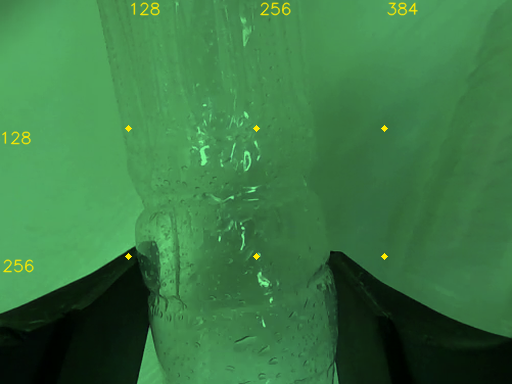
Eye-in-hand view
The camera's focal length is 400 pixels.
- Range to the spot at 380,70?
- 21.7 cm
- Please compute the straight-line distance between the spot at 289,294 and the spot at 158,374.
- 12.4 cm
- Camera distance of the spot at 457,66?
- 21.7 cm
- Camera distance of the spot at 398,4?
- 21.8 cm
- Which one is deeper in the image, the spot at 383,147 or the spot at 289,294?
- the spot at 383,147
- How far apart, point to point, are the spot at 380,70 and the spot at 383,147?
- 4.1 cm
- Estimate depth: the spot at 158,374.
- 21.1 cm
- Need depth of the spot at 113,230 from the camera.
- 21.4 cm
